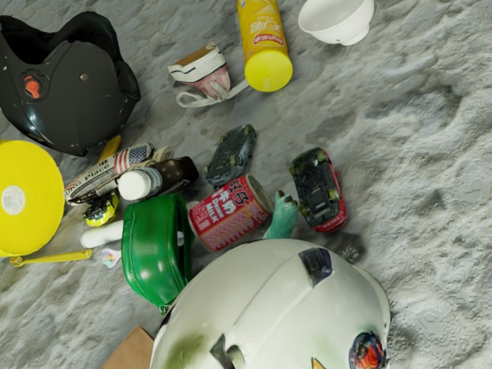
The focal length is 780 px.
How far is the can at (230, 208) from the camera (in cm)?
98.2
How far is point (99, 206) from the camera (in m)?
1.170
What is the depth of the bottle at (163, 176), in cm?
104.9
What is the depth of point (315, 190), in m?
0.907
